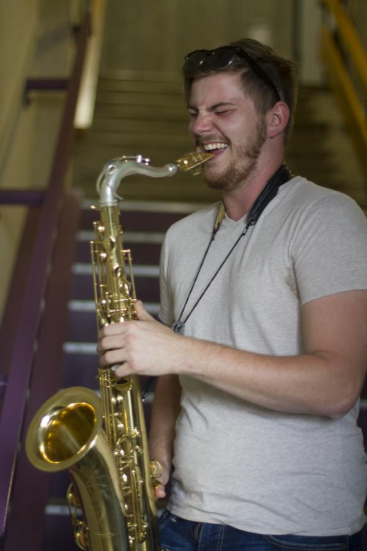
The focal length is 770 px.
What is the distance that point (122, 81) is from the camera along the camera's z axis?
7945 mm

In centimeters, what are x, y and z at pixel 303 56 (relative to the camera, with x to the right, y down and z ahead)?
(154, -282, 984)

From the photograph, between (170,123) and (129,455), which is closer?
(129,455)

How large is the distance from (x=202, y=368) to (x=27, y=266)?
2.88m

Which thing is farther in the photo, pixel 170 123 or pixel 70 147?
pixel 170 123

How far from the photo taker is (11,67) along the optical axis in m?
4.79

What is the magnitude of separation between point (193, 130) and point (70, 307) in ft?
7.12

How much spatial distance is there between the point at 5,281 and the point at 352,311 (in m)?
3.13

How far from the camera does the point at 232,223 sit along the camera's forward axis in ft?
6.98

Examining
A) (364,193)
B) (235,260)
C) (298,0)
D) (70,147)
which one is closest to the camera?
(235,260)

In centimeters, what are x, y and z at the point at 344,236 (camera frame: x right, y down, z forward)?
(37, -9, 177)

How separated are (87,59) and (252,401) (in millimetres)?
5738

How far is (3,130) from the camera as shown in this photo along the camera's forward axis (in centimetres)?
455

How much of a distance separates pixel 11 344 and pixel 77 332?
1.38ft

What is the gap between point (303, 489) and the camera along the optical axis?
1760mm

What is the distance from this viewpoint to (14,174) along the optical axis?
5.13 meters

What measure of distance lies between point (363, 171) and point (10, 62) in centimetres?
277

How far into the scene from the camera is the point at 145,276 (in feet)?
14.5

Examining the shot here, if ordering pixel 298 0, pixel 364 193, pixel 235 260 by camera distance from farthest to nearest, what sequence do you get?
pixel 298 0
pixel 364 193
pixel 235 260

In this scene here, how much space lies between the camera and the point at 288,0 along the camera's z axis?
33.6 feet

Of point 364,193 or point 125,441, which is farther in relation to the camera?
point 364,193

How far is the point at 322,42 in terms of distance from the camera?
26.0 feet

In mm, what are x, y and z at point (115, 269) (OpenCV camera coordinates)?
(-173, -16, 1964)
